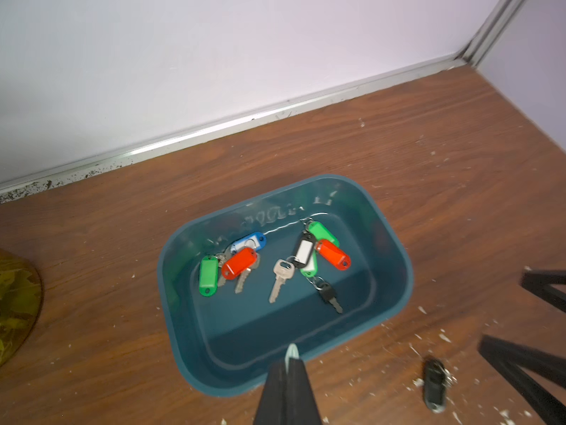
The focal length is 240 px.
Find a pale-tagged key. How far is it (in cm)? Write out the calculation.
Position in the image: (284, 267)
Endpoints: (273, 302), (287, 261)
Span in the image = √((287 - 273)² + (302 - 261)²) = 43 px
True span ≈ 5.1 cm
Distance = focal length × true span / span in the image = 240 × 5.1 / 43 = 28.5 cm
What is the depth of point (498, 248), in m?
0.34
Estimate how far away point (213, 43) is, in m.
0.31
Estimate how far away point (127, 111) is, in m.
0.34
